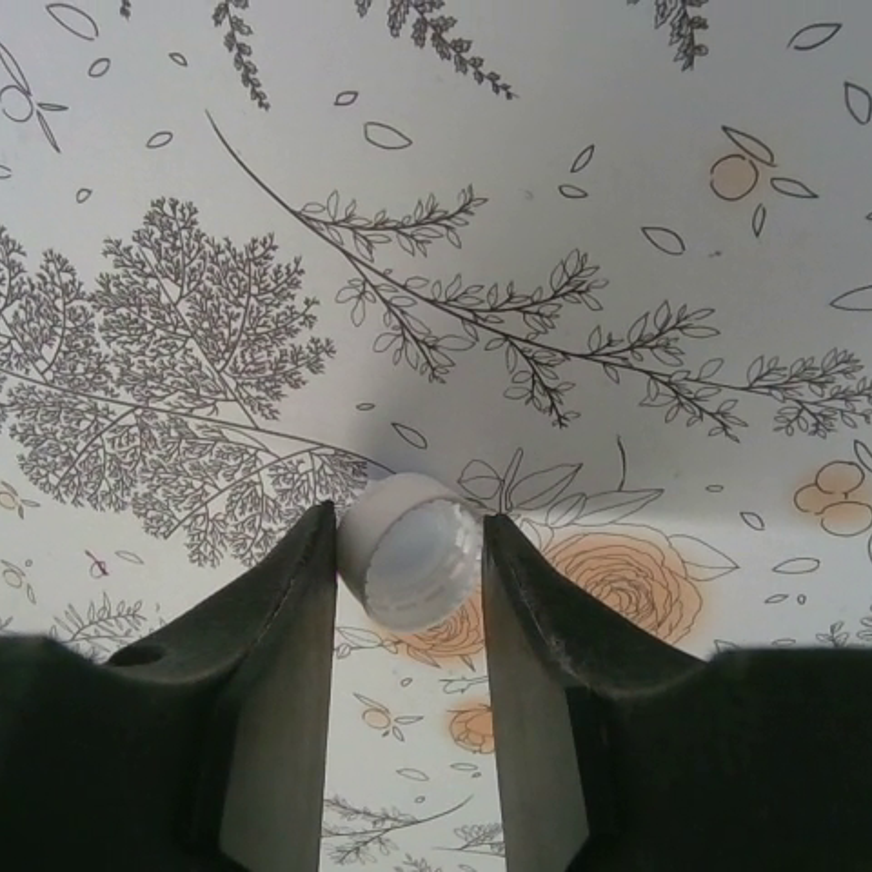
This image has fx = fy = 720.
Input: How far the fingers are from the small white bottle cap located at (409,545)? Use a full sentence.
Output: The distance separating the small white bottle cap located at (409,545) from the fingertips is 0.8 centimeters.
